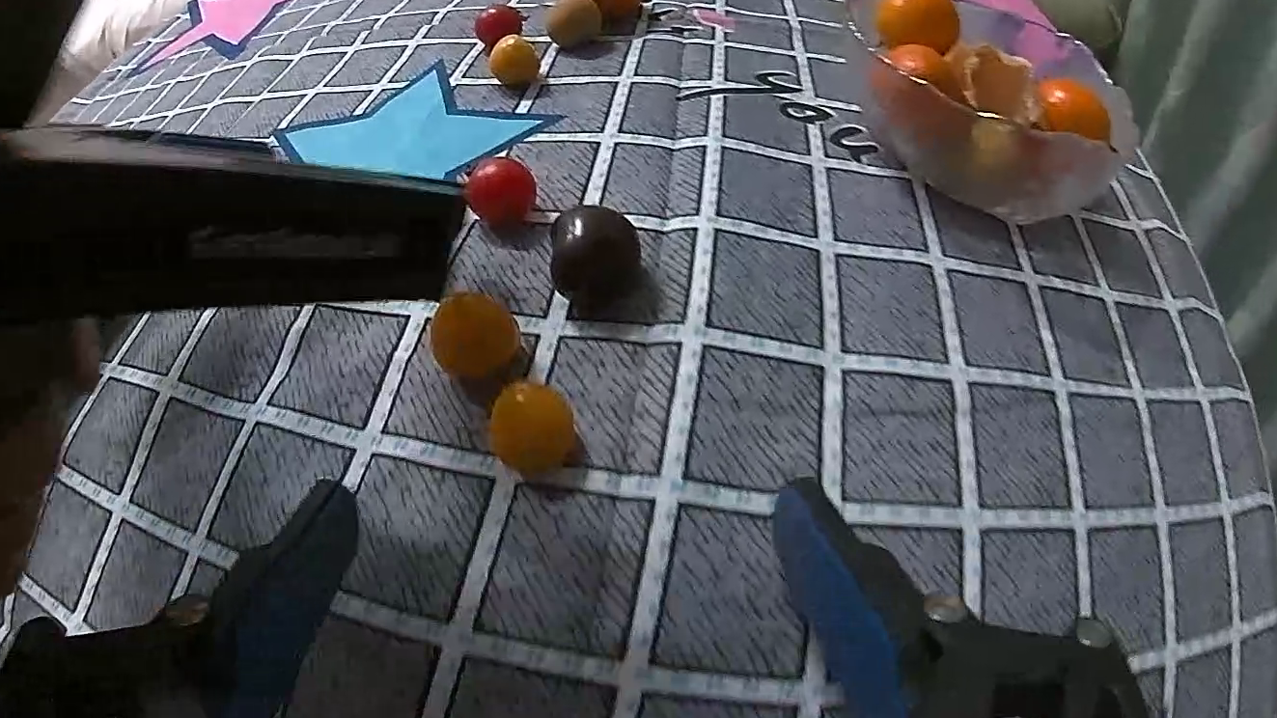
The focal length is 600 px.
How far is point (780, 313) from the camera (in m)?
0.16
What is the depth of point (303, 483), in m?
0.14
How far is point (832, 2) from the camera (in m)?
0.28
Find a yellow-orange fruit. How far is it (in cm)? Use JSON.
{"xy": [532, 424], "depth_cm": 12.9}
